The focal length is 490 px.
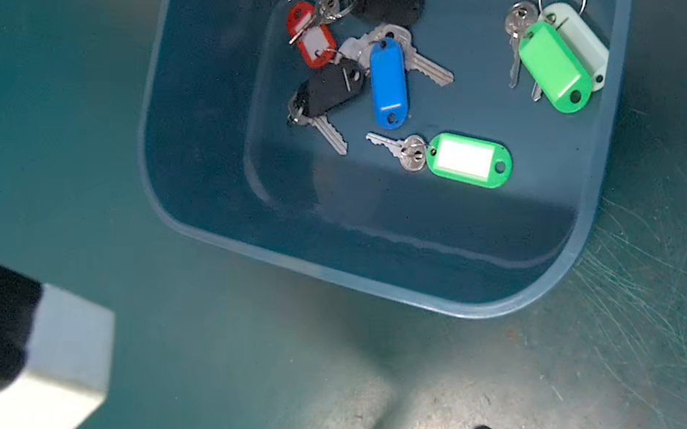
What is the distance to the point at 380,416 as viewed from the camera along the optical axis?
0.28 m

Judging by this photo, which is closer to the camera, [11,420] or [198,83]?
[11,420]

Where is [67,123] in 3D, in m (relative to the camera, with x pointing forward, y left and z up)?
(0.472, 0.207, 0.066)

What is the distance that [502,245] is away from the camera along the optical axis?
9.61 inches

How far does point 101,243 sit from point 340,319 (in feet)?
0.71

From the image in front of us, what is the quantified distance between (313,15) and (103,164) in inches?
8.26

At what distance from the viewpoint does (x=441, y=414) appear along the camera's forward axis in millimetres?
258

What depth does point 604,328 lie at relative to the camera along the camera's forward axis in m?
0.21

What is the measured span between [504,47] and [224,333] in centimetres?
24.3

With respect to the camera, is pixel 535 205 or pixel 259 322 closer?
pixel 535 205

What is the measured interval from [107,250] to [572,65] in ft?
1.17

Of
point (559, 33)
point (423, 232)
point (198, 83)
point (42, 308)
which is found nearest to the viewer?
point (42, 308)

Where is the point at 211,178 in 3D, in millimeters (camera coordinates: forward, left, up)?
(328, 72, 20)

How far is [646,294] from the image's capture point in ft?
0.66

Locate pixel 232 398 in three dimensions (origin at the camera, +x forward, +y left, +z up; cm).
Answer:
(34.4, 6.5, -10.9)

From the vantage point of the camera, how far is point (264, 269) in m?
0.34

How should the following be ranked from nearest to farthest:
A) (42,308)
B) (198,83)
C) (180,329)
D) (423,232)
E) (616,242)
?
1. (42,308)
2. (616,242)
3. (423,232)
4. (198,83)
5. (180,329)

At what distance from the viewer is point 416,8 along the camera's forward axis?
0.935 feet

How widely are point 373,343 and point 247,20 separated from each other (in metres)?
0.20

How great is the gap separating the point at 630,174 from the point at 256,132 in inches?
9.20

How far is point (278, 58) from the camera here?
0.35 m

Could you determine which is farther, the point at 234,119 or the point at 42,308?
the point at 234,119

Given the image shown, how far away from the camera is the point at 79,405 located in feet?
0.50
